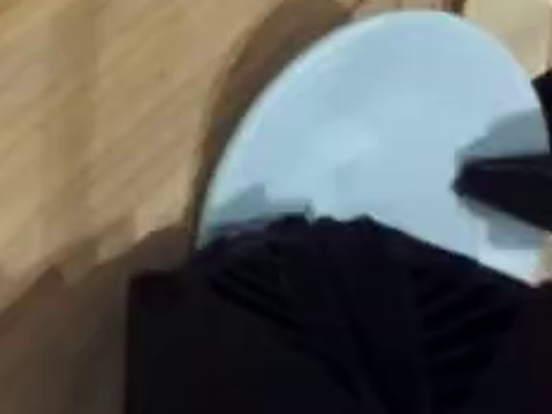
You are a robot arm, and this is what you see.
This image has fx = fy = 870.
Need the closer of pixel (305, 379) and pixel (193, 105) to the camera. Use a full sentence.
Comparing how far pixel (305, 379) and pixel (193, 105) are from the camera, the nearer is pixel (305, 379).

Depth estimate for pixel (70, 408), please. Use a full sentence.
The camera depth at pixel (70, 408) is 6.5 inches.

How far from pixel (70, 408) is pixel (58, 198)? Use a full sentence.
In the real scene, pixel (58, 198) and pixel (70, 408) are separated by 1.7 inches, point to point.

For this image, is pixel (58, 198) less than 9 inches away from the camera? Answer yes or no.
yes

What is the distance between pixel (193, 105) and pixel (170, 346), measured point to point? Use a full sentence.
The straight-line distance between pixel (193, 105) and pixel (170, 346) is 2.3 inches.

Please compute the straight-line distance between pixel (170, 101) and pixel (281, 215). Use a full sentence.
Measured in 3D, the distance from pixel (170, 101) to pixel (281, 215) is 1.5 inches.

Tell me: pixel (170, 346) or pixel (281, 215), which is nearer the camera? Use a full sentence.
Weighing pixel (170, 346) against pixel (281, 215) for camera distance, the nearer is pixel (170, 346).

